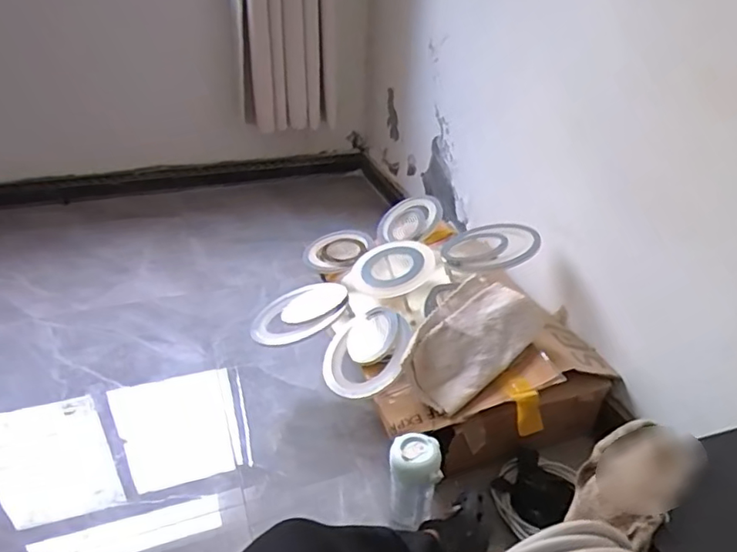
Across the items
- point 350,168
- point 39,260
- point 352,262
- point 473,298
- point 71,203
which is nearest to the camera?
point 473,298

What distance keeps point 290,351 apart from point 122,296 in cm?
52.9

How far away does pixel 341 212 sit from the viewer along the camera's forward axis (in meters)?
2.17

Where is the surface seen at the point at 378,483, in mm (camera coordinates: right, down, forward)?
(22, 423, 1138)

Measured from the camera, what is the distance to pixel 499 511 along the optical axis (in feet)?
3.41

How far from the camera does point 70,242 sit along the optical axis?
1.82 metres

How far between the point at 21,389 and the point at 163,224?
0.79m

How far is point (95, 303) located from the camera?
62.23 inches

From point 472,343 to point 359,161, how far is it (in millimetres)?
1371

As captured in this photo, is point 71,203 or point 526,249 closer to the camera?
point 526,249

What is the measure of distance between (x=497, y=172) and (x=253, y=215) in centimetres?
86.1

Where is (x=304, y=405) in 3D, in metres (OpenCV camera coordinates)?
(-0.146, 0.299, 1.303)

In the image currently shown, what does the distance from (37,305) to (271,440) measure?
2.752 feet

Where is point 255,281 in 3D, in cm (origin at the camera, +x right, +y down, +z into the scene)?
(-33.9, 1.7, 171.5)

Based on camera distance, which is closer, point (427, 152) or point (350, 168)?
point (427, 152)

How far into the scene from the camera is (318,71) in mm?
2129

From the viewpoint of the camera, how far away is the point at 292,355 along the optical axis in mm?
1455

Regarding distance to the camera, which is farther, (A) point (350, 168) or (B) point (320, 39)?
(A) point (350, 168)

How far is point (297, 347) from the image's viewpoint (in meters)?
1.47

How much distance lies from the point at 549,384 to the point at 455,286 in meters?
0.27

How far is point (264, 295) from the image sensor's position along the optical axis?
1620mm

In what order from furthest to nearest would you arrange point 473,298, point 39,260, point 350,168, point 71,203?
1. point 350,168
2. point 71,203
3. point 39,260
4. point 473,298

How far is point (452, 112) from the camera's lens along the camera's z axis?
65.95 inches
